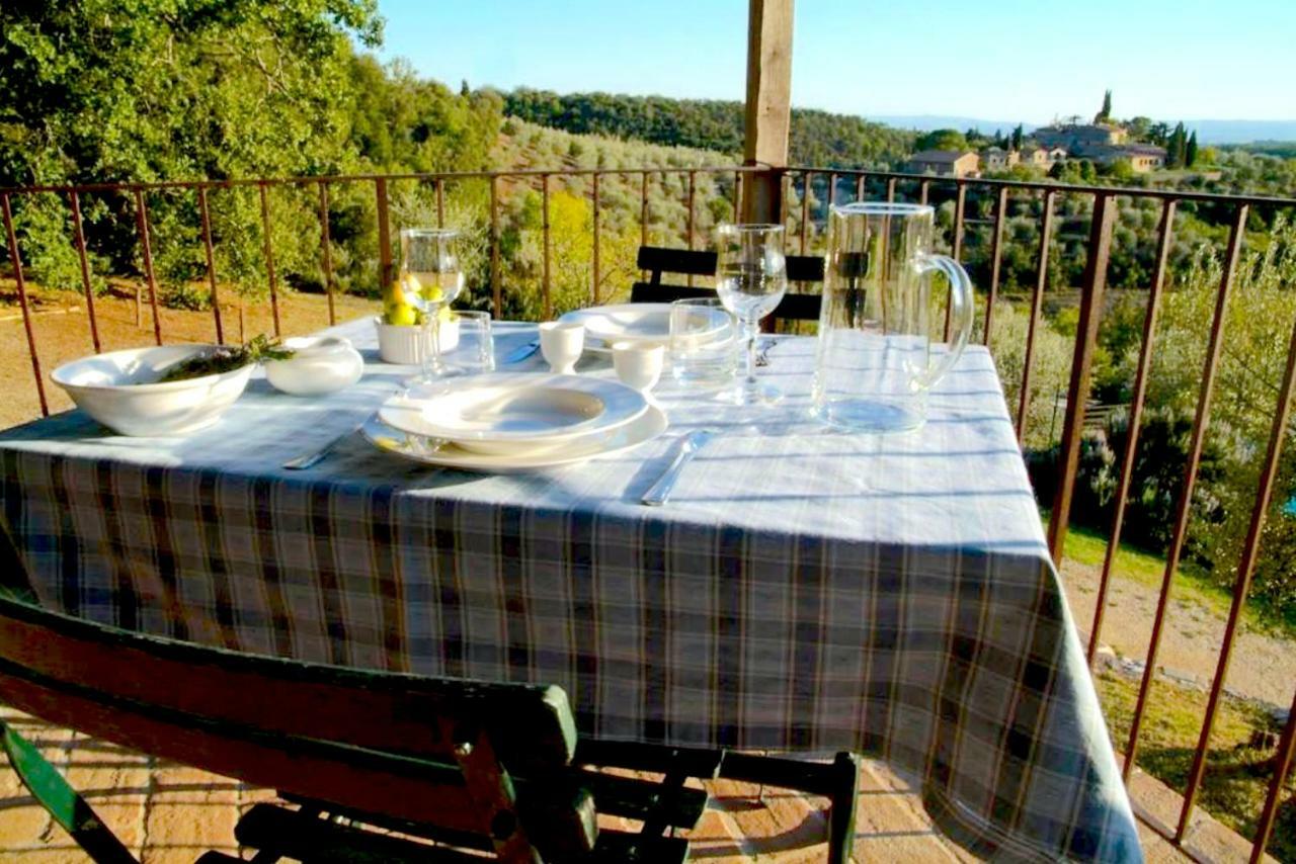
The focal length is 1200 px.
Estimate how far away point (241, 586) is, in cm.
106.7
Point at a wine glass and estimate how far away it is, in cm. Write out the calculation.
Location: (752, 290)
Endpoints: (748, 225), (755, 405)
Size in the image = √((755 - 748)² + (405 - 225)²) = 180 px
Real size ≈ 19.0 cm
Depth = focal length · real size / size in the image = 1200 · 19.0 / 180 = 126.7 cm
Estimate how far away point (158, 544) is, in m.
1.082
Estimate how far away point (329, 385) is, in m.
1.294
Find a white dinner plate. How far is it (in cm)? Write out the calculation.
Location: (513, 460)
Endpoints: (374, 444), (664, 429)
Size in the image = √((664 - 374)² + (444 - 429)²) = 290 px
Real size ≈ 26.1 cm
Depth = focal length · real size / size in the image = 1200 · 26.1 / 290 = 108.0 cm
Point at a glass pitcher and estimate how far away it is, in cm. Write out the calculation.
Location: (884, 319)
Endpoints: (874, 430), (894, 204)
Size in the image = √((894 - 874)² + (430 - 204)²) = 227 px
Real size ≈ 21.9 cm
Depth = focal length · real size / size in the image = 1200 · 21.9 / 227 = 115.8 cm
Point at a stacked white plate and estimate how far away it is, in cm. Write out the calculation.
Location: (514, 420)
Endpoints: (361, 430), (665, 417)
Size in the image = √((665 - 361)² + (430 - 417)²) = 304 px
Real size ≈ 28.3 cm
Depth = focal length · real size / size in the image = 1200 · 28.3 / 304 = 111.7 cm
